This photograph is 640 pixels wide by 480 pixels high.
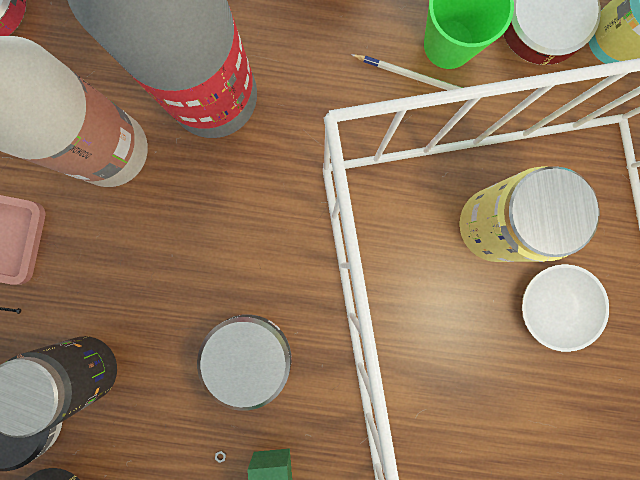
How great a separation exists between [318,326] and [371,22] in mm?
304

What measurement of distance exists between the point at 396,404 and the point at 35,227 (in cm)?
38.5

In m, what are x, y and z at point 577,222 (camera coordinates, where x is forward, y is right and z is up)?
(0.420, 0.187, 0.013)

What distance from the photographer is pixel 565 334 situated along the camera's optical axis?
55.2 centimetres

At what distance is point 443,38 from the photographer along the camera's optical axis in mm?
491

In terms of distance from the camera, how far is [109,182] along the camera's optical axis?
543 millimetres

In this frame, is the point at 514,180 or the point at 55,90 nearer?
the point at 55,90

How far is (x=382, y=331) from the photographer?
56.1cm

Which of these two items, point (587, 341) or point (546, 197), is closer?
point (546, 197)

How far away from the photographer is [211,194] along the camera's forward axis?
1.858ft

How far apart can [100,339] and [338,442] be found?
0.821 ft

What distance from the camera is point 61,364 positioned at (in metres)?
0.454

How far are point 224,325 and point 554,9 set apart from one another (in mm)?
422

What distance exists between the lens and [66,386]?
17.69 inches

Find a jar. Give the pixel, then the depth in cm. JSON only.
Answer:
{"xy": [531, 216], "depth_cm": 42.0}

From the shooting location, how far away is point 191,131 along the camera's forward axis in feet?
1.828

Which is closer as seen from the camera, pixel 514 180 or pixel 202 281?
pixel 514 180

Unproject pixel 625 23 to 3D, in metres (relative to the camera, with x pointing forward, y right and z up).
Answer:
(0.509, 0.268, 0.190)
